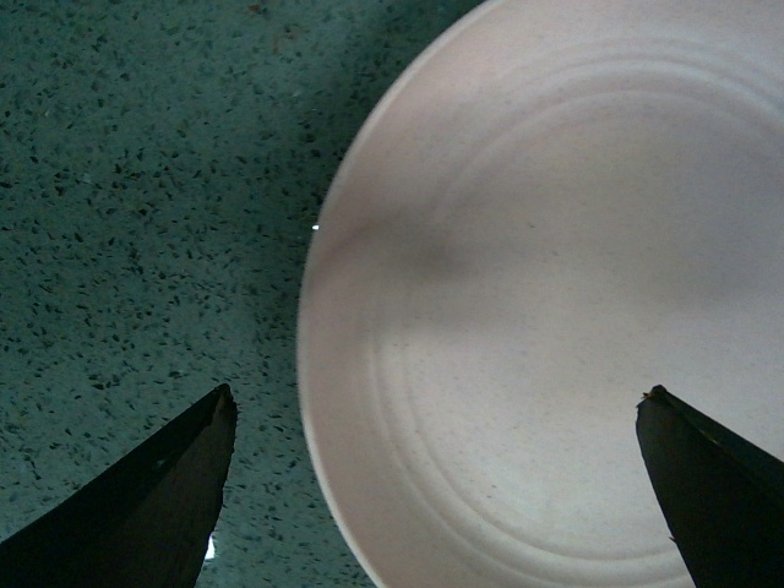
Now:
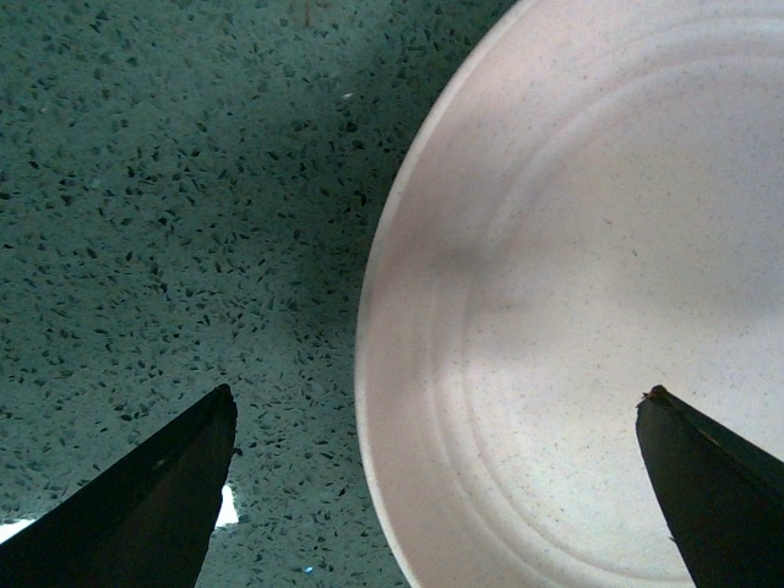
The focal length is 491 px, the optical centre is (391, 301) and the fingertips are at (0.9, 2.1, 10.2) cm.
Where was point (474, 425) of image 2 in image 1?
[412, 403]
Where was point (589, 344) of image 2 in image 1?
[516, 333]
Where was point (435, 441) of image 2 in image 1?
[376, 416]
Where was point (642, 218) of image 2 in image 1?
[561, 223]
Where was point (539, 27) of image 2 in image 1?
[463, 59]
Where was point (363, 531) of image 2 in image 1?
[310, 502]
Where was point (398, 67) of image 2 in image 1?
[352, 90]
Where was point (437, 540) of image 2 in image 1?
[376, 507]
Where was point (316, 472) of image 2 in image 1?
[269, 444]
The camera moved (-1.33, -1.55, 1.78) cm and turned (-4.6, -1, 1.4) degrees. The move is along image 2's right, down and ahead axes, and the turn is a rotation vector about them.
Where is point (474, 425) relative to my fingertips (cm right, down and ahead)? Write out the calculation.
Match in image 1: (412, 403)
Lens distortion: small
Without the rotation = (412, 403) rotated by (4.6, 1, -1.4) degrees = (422, 362)
Shift in y = 362 - 425 = -63 px
Pixels from centre = 362 - 301 = 61 px
Depth = (focal length * move down - pixels from centre * move ahead) / shift = (491 * (-1.55) - 61 * 1.78) / (-63) = (-761.05 - 108.58) / (-63) = -869.63 / (-63) = 13.8 cm
Right of the camera = (x - centre x) * depth / focal length = (474 - 391) * 13.8 / 491 = 2.3 cm
Down from the camera = (y - centre y) * depth / focal length = (425 - 301) * 13.8 / 491 = 3.5 cm
From the fingertips = (right, down, depth) - fingertips = (2.3, 3.5, 13.8) - (0.9, 2.1, 10.2) = (1.4, 1.4, 3.6) cm
Between the fingers? no
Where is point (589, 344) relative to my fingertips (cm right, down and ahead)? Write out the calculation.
Match in image 1: (516, 333)
Lens distortion: small
Without the rotation = (516, 333) rotated by (4.6, 1, -1.4) degrees = (525, 290)
Shift in x = 525 - 589 = -64 px
Pixels from centre = 525 - 391 = 134 px
Depth = (focal length * move right - pixels from centre * move ahead) / shift = (491 * (-1.33) - 134 * 1.78) / (-64) = (-653.03 - 238.52) / (-64) = -891.55 / (-64) = 13.9 cm
Right of the camera = (x - centre x) * depth / focal length = (589 - 391) * 13.9 / 491 = 5.6 cm
Down from the camera = (y - centre y) * depth / focal length = (344 - 301) * 13.9 / 491 = 1.2 cm
From the fingertips = (right, down, depth) - fingertips = (5.6, 1.2, 13.9) - (0.9, 2.1, 10.2) = (4.7, -0.9, 3.7) cm
Between the fingers? no
